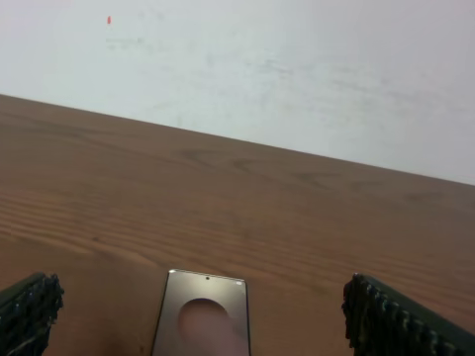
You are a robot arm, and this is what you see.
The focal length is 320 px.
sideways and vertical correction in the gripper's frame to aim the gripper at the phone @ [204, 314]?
Move 0.1 cm to the right and 15.6 cm down.
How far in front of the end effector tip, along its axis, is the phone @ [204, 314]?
Roughly 12.7 cm ahead of the tips.
